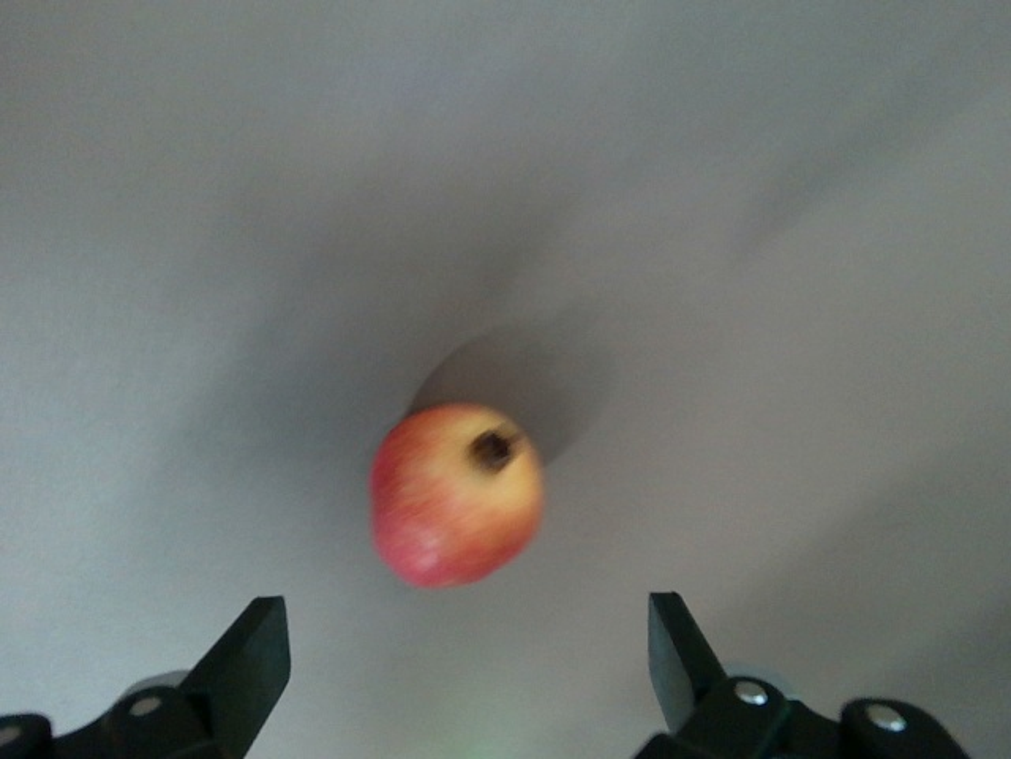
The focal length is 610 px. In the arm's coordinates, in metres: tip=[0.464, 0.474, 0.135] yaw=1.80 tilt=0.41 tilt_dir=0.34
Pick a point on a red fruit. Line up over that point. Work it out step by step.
Red fruit: pixel (458, 490)
Where the gripper would land: (467, 367)
Error right in the picture ~ -0.004 m
Error up in the picture ~ -0.024 m
Picture right, in the arm's axes = (cos(yaw), sin(yaw)) = (cos(1.80), sin(1.80)) = (-0.227, 0.974)
Picture up, in the arm's axes = (-sin(yaw), cos(yaw)) = (-0.974, -0.227)
Move = error right * picture right + error up * picture up = -0.004 * (-0.227, 0.974) + (-0.024) * (-0.974, -0.227) = (0.024, 0.002) m
Target = tip + move = (0.464, 0.474) + (0.024, 0.002) = (0.488, 0.476) m
Distance to move = sqrt(0.024**2 + 0.002**2) = 0.024 m
Lined up before the move (within 0.02 m)? 0.024 >= 0.02, so no
